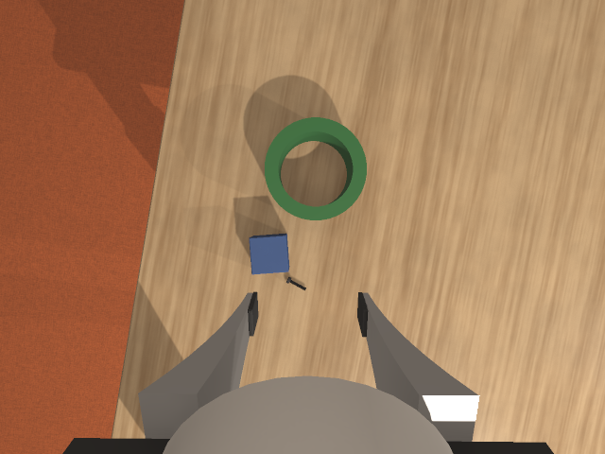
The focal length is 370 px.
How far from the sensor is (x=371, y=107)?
1.369 ft

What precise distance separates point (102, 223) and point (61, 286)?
280mm

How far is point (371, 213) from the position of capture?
42.2 centimetres

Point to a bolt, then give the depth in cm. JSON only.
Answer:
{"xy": [296, 284], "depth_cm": 41.8}

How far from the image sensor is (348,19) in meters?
0.41

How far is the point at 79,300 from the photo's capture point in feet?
4.48

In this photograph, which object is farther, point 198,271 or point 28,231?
point 28,231

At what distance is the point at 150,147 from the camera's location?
1348 millimetres

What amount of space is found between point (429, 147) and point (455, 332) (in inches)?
8.58

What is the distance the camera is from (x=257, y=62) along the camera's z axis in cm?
41.4

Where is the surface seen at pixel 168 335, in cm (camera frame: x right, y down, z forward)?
(-15.5, 12.6, 42.4)

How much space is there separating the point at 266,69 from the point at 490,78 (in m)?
0.26

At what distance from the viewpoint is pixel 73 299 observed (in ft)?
4.48

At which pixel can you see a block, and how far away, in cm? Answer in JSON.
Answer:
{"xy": [268, 253], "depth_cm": 38.3}

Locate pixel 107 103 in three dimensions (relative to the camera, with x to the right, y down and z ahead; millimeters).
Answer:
(-717, -453, 1341)

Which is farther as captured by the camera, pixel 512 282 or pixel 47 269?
pixel 47 269

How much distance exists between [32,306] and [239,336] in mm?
1609

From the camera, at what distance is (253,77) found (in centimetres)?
41.5
